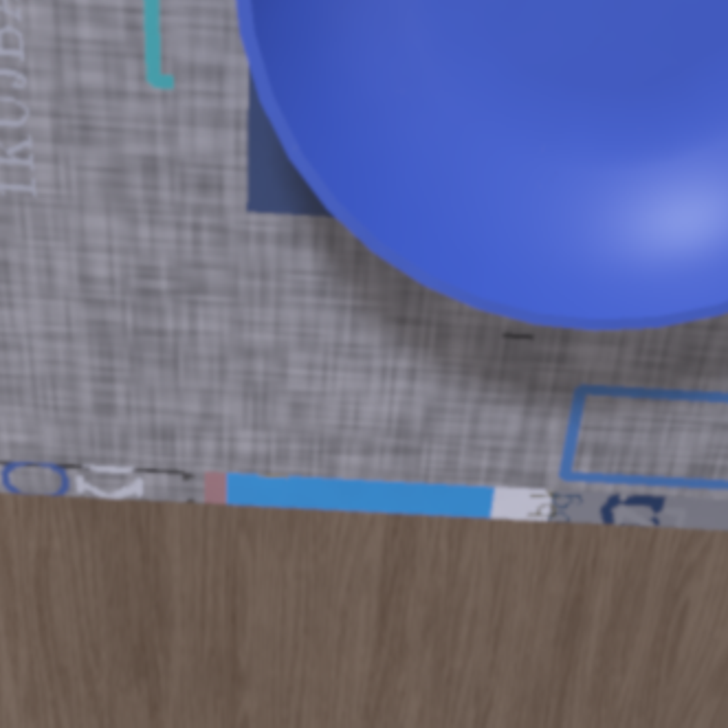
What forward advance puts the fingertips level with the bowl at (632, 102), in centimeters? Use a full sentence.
To be level with the bowl at (632, 102), the gripper must still advance 18.7 centimeters.

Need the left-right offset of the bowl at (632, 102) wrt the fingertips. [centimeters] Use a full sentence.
The arm's lateral step to align the jaws with the bowl at (632, 102) is 4.7 centimeters to the right.

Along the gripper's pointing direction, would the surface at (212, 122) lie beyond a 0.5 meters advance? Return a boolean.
false

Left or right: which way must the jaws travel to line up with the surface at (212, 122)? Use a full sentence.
From the hand's current position, the surface at (212, 122) is to the left.

